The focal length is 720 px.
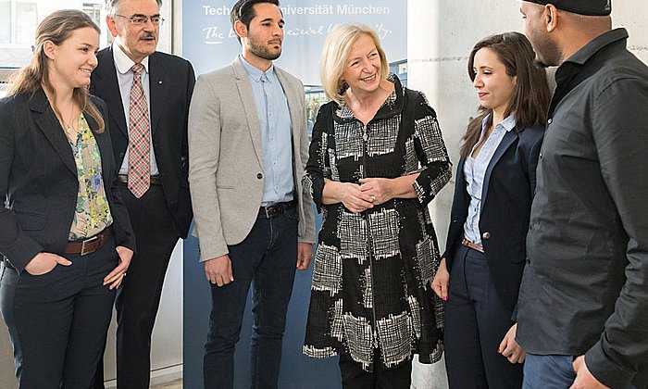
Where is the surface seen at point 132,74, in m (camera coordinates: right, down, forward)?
(-0.78, -0.49, 2.96)

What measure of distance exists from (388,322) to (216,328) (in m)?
0.79

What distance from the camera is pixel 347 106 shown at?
2705 mm

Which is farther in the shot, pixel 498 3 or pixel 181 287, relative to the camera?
pixel 181 287

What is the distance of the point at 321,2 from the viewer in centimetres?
345

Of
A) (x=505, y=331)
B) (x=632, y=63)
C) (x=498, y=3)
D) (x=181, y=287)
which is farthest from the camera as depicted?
(x=181, y=287)

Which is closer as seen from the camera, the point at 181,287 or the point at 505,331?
the point at 505,331

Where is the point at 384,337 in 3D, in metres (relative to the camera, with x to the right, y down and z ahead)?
(0.22, 0.51, 2.59)

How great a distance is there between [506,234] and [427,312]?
0.56 m

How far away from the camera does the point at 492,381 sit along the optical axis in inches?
90.1

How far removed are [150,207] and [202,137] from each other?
0.36 metres

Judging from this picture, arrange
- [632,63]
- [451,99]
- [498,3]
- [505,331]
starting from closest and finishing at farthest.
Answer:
[632,63] < [505,331] < [498,3] < [451,99]

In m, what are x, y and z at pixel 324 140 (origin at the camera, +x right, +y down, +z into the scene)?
(0.00, -0.20, 2.72)

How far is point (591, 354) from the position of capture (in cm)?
145

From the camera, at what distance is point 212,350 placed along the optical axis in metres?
3.01

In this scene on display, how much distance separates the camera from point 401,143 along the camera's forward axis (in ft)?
8.58

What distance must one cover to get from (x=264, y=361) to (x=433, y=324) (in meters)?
0.91

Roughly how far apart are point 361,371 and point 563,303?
1.30 m

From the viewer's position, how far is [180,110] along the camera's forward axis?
3018mm

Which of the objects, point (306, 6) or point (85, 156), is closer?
point (85, 156)

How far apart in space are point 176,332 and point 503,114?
8.23 feet

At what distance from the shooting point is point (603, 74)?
1.47 m

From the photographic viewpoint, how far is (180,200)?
3027 mm
